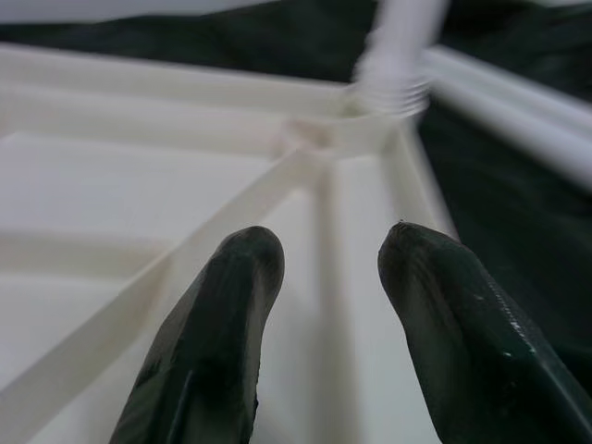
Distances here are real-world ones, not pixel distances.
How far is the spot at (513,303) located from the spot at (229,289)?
Looks like 5.0 cm.

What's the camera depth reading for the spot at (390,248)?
The depth is 9.7 cm.

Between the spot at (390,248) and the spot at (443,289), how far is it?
About 3.0 cm apart.

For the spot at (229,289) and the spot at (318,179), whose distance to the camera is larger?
The spot at (318,179), it's more distant.

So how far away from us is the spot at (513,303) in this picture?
The depth is 6.5 cm.

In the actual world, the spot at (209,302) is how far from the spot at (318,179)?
Around 18.4 cm.

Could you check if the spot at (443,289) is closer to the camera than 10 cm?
Yep

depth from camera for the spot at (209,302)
Around 6.4 cm.

